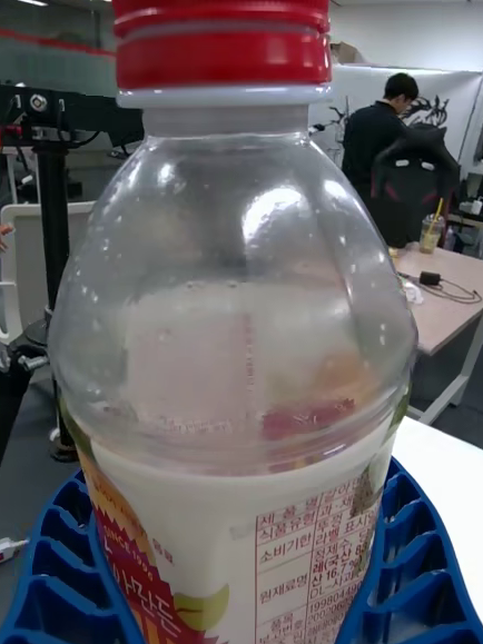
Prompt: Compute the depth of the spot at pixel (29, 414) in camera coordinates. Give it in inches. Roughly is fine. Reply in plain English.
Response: The spot at pixel (29, 414) appears at a camera distance of 77in.

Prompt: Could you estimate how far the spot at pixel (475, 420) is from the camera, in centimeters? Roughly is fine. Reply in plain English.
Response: The depth of the spot at pixel (475, 420) is 218cm.

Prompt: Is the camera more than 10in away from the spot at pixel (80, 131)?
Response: Yes

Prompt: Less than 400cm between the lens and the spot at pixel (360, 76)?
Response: No

